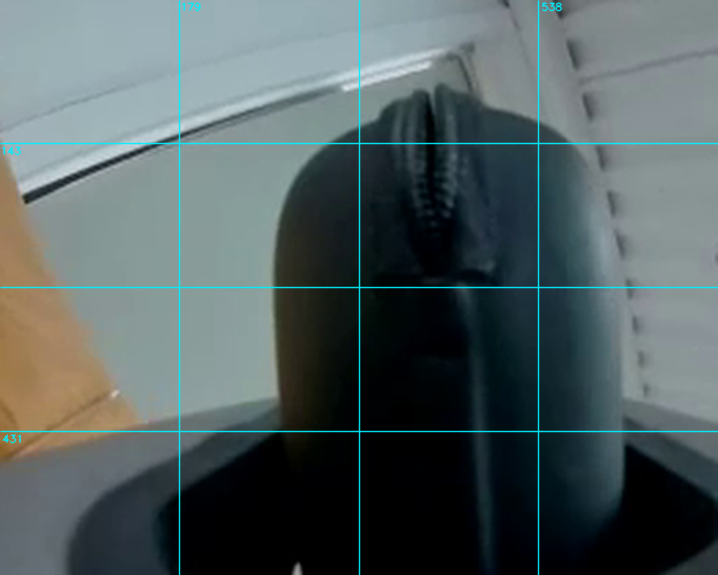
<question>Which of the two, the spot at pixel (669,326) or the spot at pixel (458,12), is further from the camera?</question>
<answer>The spot at pixel (669,326)</answer>
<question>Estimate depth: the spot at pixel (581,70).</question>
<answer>140.8 cm</answer>
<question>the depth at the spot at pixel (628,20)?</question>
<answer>113.9 cm</answer>
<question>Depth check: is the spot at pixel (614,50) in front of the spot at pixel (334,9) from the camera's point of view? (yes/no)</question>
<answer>No</answer>
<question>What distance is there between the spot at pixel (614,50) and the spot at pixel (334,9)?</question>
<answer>115.1 cm</answer>
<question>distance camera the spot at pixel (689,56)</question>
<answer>104.6 cm</answer>
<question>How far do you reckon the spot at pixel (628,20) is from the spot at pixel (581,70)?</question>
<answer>29.7 cm</answer>
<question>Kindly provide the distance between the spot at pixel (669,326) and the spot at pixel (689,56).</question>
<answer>133.8 cm</answer>
